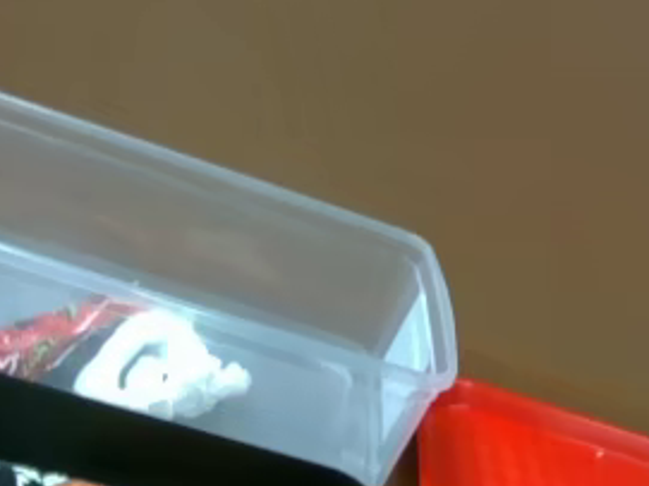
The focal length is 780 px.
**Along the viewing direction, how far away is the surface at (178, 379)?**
35.5 cm

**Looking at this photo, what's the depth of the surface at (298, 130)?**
60.4 cm

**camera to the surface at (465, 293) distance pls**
64.4 cm

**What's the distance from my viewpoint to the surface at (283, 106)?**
59.8 cm

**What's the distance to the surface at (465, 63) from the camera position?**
57.5 cm

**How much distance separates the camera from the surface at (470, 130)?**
59.4 cm

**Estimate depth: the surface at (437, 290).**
45.4 cm

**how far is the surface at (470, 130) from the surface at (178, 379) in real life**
33.3 cm

